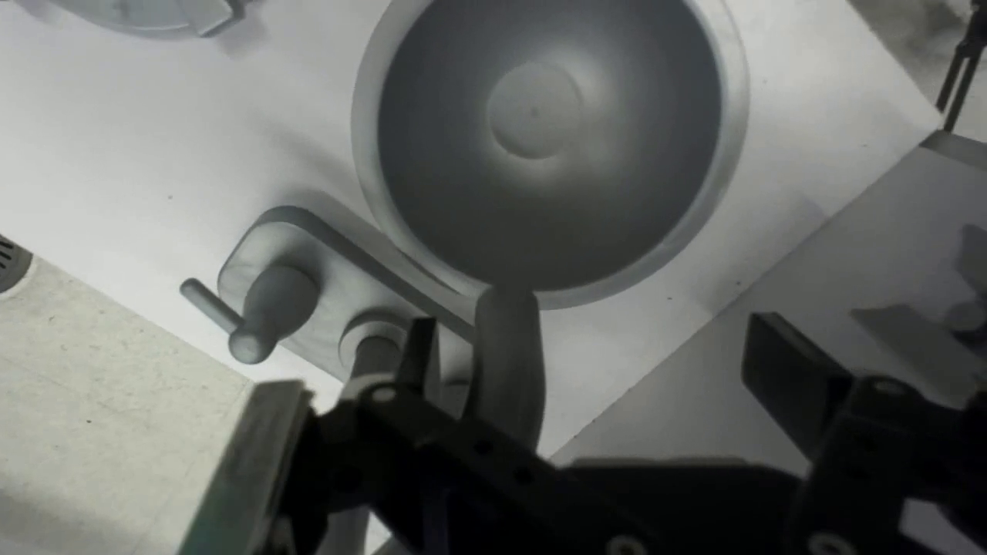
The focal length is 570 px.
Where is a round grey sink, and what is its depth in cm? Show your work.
Pixel: (432, 193)
Edges: (352, 154), (739, 154)
Span in the image = 739 - 352 = 387 px
Physical span: about 16.9 cm
Depth = focal length * physical span / span in the image = 570 * 16.9 / 387 = 24.9 cm
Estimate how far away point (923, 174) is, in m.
0.241
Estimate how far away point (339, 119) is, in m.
0.255
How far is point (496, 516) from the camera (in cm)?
8.4
